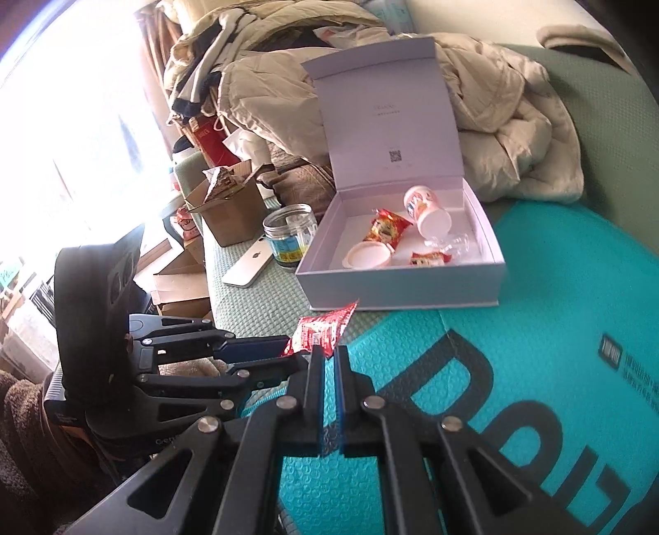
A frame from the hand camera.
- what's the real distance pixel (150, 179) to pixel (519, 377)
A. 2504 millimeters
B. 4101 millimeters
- A
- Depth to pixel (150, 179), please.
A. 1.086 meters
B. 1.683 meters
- B
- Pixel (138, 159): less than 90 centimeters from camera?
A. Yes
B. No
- B
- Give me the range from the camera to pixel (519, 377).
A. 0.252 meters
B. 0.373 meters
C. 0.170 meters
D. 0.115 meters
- C
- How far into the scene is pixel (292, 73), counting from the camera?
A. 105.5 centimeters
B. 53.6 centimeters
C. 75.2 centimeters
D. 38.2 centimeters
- D
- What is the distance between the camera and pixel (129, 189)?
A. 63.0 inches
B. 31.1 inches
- A
